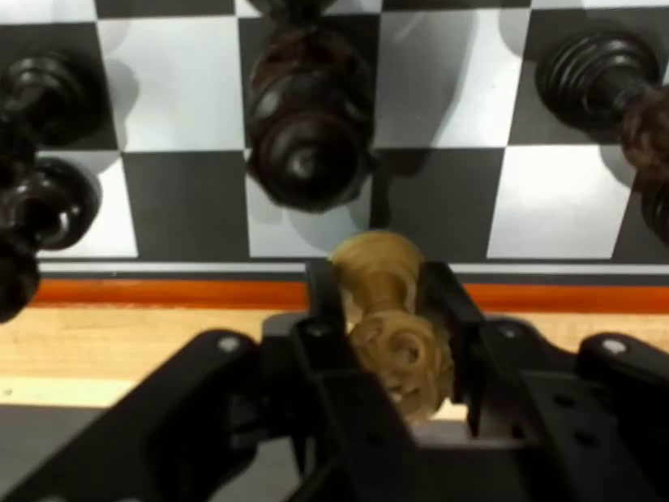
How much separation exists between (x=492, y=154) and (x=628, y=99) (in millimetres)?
45

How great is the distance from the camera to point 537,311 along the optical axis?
224 millimetres

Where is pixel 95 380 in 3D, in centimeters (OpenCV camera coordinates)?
(-10.6, 5.7, 25.5)

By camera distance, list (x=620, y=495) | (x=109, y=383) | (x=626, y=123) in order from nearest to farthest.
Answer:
(x=620, y=495), (x=626, y=123), (x=109, y=383)

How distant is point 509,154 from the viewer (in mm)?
185

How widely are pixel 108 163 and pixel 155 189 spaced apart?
0.66 inches

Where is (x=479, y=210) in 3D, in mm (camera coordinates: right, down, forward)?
(46, -13, 196)

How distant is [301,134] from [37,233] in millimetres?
99

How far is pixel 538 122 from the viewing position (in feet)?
0.591

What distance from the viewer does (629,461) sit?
0.087 meters

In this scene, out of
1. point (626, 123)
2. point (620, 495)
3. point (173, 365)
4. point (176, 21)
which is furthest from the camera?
point (176, 21)

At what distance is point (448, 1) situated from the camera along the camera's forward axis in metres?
0.161

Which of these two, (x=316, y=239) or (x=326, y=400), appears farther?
(x=316, y=239)

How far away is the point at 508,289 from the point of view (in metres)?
0.216

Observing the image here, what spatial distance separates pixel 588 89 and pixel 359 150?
79 millimetres

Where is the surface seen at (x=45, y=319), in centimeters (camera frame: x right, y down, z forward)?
(-11.9, 2.9, 23.5)

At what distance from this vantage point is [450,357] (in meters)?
0.146

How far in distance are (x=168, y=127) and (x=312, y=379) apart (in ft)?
0.349

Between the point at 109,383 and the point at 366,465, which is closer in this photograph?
the point at 366,465

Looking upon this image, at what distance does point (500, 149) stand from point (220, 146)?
3.34 inches

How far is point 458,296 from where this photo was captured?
0.150 meters

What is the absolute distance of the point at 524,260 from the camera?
0.207m

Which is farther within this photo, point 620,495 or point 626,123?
point 626,123
